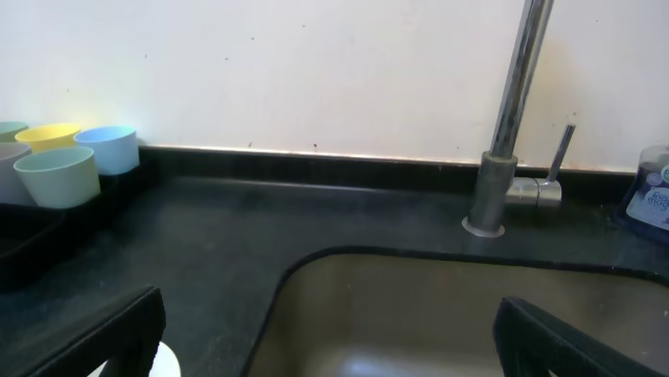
[INFO] depth to the green cup at 56,172: 14.4 inches.
[INFO] the faucet at 500,190 fingertip range: 12.8 inches.
[INFO] the green cup at 56,172 lateral offset from jaws: 11.9 inches to the left.
